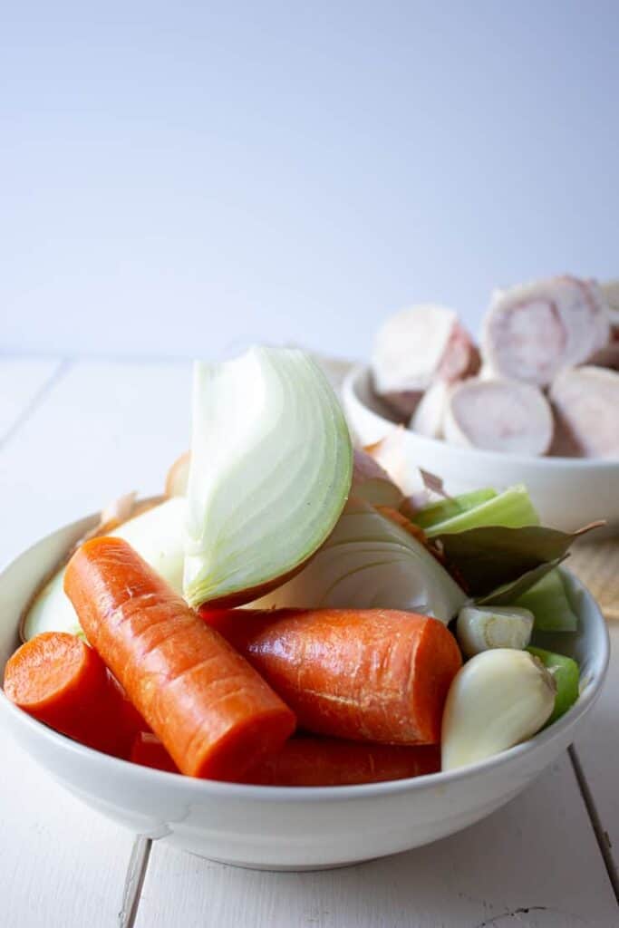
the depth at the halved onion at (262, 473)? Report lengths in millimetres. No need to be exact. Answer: 422 mm
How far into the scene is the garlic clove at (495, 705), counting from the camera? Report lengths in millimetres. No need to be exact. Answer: 389 mm
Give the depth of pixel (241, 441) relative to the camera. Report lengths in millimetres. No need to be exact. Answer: 428 mm
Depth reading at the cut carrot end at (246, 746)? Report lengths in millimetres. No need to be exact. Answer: 385 mm
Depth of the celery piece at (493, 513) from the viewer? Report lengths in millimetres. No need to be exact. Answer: 482 mm
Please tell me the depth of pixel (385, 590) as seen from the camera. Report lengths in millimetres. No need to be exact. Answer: 438 mm
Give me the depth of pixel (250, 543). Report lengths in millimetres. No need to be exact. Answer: 415 mm
